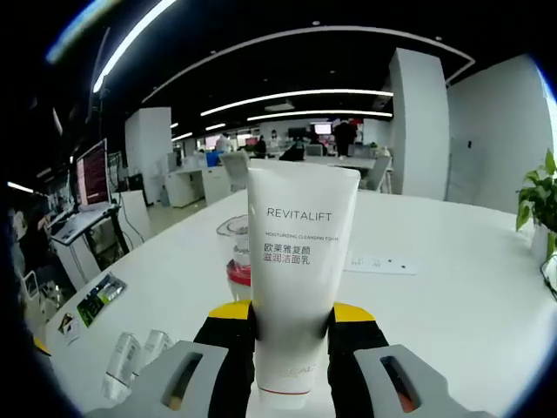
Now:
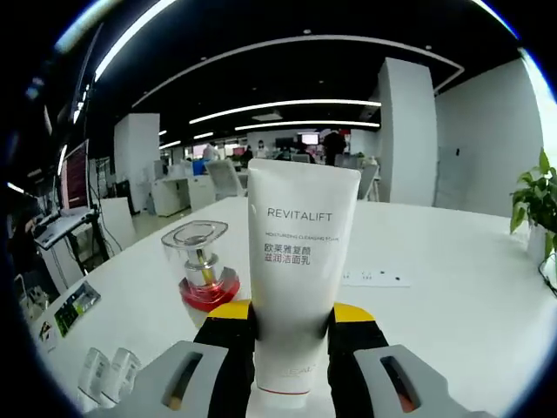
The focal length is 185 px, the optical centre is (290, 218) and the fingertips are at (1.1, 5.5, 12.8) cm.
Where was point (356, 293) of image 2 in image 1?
[366, 279]
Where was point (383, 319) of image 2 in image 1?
[388, 309]
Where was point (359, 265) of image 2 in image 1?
[368, 252]
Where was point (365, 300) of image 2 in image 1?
[374, 287]
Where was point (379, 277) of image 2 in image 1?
[386, 265]
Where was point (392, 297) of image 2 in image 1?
[399, 284]
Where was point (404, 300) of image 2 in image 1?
[409, 286]
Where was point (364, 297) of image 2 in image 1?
[373, 284]
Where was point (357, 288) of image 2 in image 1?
[367, 274]
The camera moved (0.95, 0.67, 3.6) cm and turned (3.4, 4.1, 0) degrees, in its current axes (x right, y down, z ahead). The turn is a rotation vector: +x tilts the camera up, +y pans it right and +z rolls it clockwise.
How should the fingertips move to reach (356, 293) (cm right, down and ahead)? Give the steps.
Same point in image 1: (366, 279)
Lens distortion: small
Corrected for the turn = (366, 279) rotated by (-3.4, -4.1, 0) degrees = (352, 290)
Disparity in x = 352 − 356 = -4 px, too small to triangulate
Estimated depth ≈ 26.8 cm
Right of the camera ≈ 10.7 cm
Down from the camera ≈ 12.0 cm
Offset = (right, down, depth) − fingertips = (10.7, 12.0, 26.8) − (1.1, 5.5, 12.8) = (9.6, 6.5, 14.0) cm
Between the fingers? no
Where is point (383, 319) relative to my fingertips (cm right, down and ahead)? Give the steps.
Same point in image 1: (388, 309)
Lens distortion: too large to triangulate
Estimated depth ≈ 20.7 cm
Right of the camera ≈ 13.0 cm
Down from the camera ≈ 14.1 cm
Offset = (right, down, depth) − fingertips = (13.0, 14.1, 20.7) − (1.1, 5.5, 12.8) = (11.9, 8.6, 7.9) cm
Between the fingers? no
